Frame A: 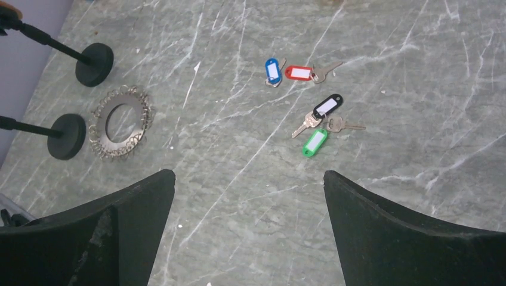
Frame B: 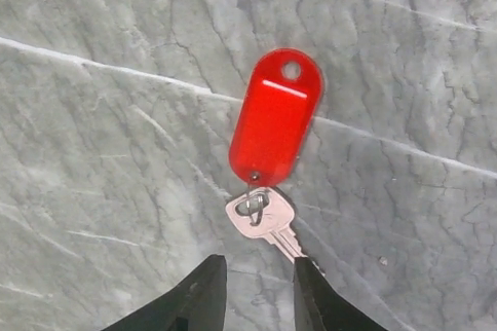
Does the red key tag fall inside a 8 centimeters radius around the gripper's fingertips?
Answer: Yep
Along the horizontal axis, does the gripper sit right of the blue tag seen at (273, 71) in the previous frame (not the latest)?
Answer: Nope
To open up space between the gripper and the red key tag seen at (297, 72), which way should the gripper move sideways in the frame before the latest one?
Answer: left
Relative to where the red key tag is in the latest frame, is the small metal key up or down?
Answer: down
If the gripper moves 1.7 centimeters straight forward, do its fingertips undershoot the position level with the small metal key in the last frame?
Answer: Yep
